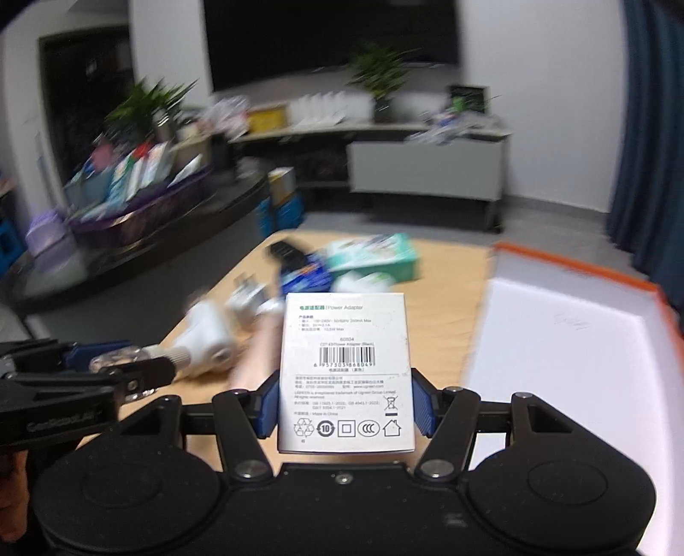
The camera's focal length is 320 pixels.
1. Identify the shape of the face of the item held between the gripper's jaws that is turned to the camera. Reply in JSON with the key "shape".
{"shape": "rectangle"}
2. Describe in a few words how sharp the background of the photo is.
Blurry and out of focus
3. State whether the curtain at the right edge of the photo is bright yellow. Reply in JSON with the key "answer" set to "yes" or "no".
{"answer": "no"}
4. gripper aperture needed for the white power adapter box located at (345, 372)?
5.2 centimeters.
